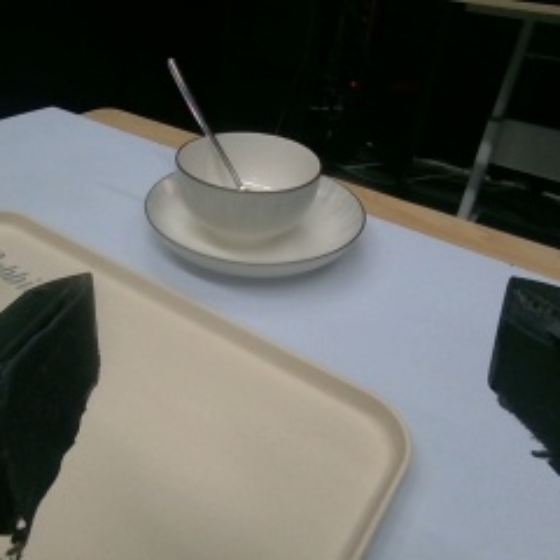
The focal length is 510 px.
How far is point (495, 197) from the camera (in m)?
1.976
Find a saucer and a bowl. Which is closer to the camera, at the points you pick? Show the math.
Saucer: at (316, 253), depth ≈ 40.2 cm
Bowl: at (246, 215), depth ≈ 36.3 cm
Depths: 36.3 < 40.2
Closer to the camera: bowl
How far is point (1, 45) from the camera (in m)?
1.073
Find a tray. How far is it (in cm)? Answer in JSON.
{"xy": [239, 456], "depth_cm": 25.6}
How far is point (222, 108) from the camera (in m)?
1.940
